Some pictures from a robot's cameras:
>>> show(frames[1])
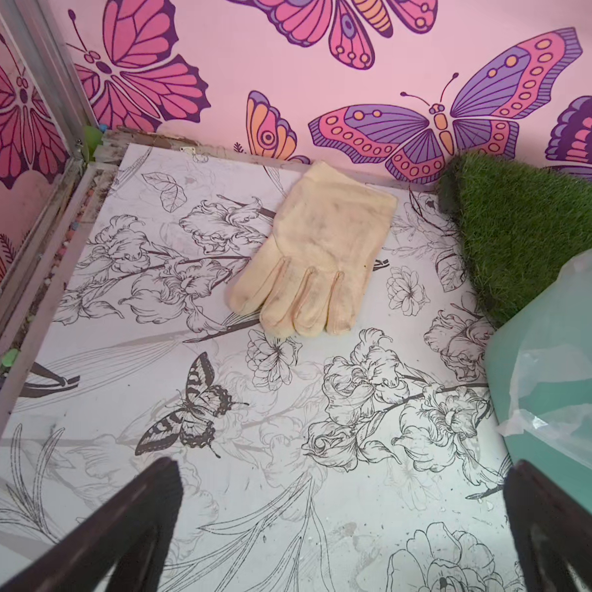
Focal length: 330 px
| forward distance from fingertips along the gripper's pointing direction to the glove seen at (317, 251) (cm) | 31.1 |
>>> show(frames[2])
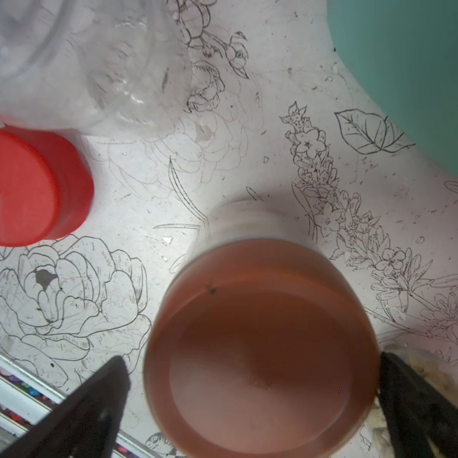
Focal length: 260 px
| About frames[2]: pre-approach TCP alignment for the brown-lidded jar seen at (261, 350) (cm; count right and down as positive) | (0.2, -1.6) |
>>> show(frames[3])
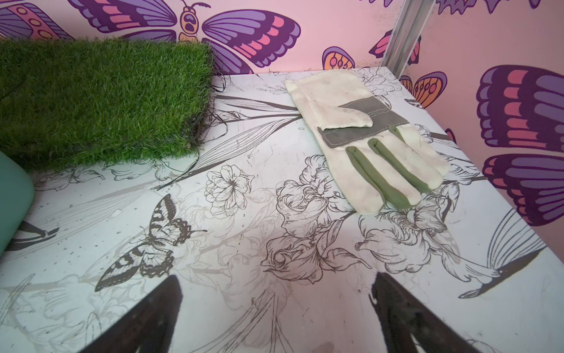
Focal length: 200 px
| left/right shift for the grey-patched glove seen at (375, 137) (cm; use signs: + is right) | 12.3 |
